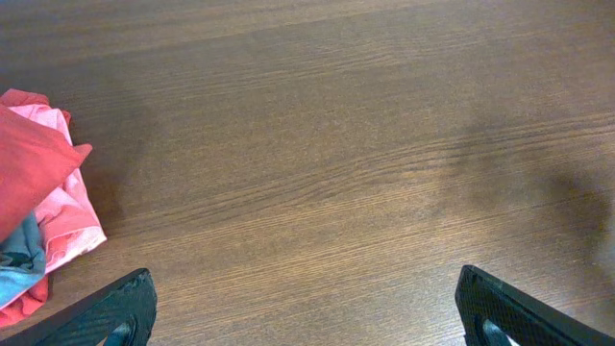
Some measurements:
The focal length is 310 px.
the fabric at (22, 254) lateral side relative to the gripper: left
the fabric at (22, 254) depth along approach from the gripper tips: 13.4 centimetres
